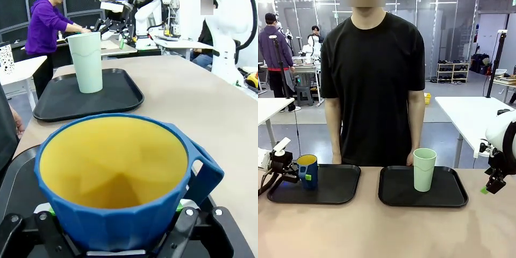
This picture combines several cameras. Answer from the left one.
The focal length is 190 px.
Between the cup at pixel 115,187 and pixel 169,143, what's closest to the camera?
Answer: pixel 169,143
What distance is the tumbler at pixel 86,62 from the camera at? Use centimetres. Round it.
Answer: about 46 centimetres
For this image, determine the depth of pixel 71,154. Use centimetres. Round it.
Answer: about 12 centimetres
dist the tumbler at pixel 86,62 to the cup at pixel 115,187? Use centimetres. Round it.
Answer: about 39 centimetres
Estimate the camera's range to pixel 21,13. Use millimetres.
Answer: about 3384 millimetres
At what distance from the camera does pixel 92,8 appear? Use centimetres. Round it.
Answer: about 374 centimetres
